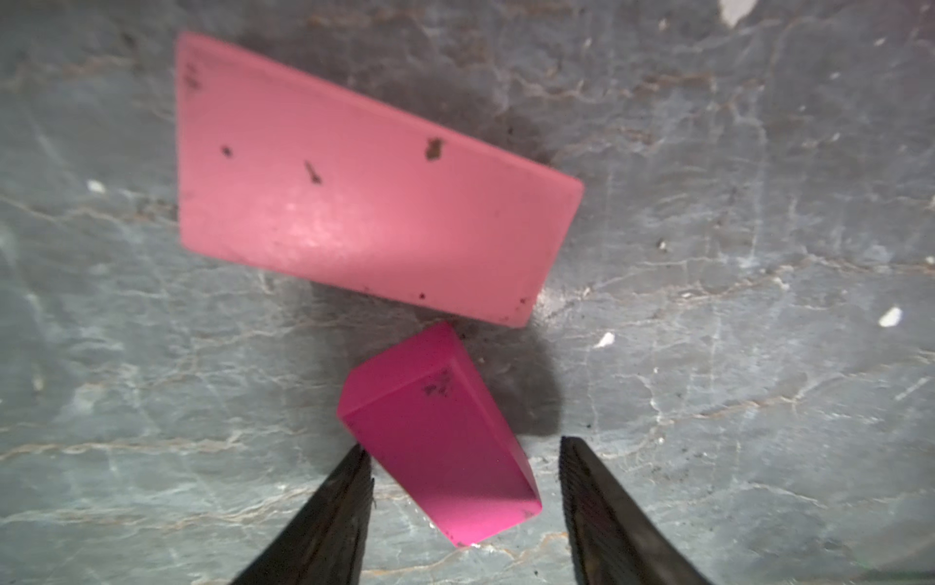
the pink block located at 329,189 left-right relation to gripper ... Left.
